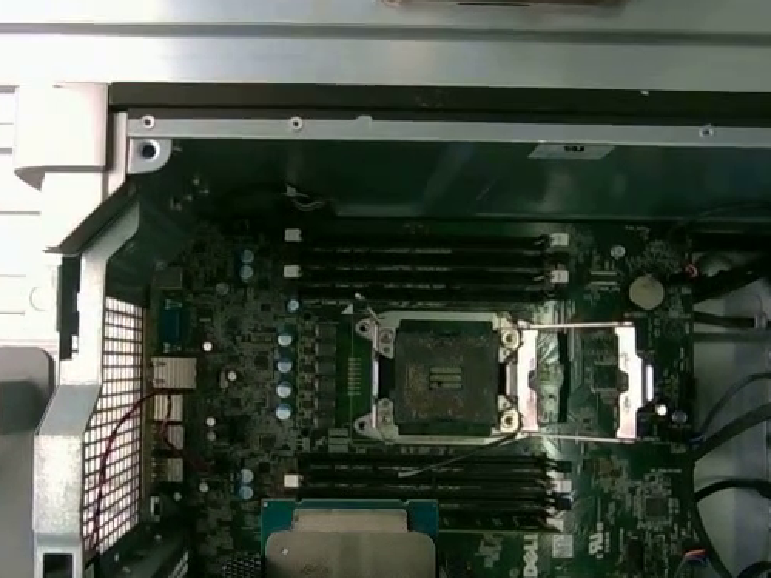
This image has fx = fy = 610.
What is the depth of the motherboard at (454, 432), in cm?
34.2
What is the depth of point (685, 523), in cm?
34.6
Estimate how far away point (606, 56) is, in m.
0.38
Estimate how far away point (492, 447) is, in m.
0.35
